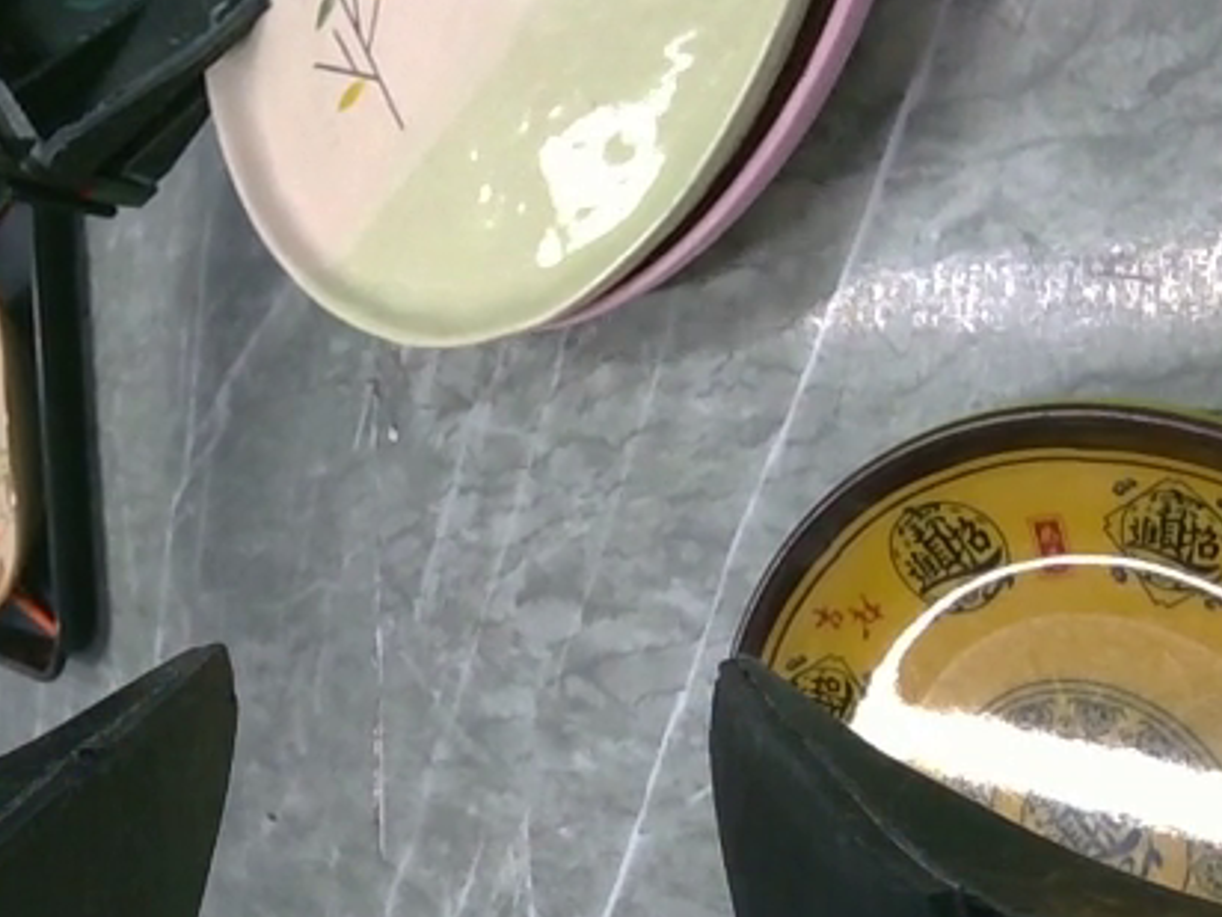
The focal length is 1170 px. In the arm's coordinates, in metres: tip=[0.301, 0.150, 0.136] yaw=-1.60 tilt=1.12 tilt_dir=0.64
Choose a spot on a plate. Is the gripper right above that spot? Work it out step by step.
Plate: at (520, 48)
Spot straight below the gripper: (957, 600)
Gap right in the picture ≈ -0.094 m
Gap up in the picture ≈ 0.117 m
Picture right, in the arm's axes = (cos(yaw), sin(yaw)) = (cos(-1.60), sin(-1.60)) = (-0.029, -1.000)
Picture up, in the arm's axes = (-sin(yaw), cos(yaw)) = (1.000, -0.029)
Move = gap right × picture right + gap up × picture up = -0.094 × (-0.029, -1.000) + 0.117 × (1.000, -0.029) = (0.120, 0.091) m
Target = tip + move = (0.301, 0.150) + (0.120, 0.091) = (0.421, 0.241) m
Length of the move = √(0.120² + 0.091²) = 0.151 m
Lined up (within 0.02 m)? 0.151 ≥ 0.02, so no
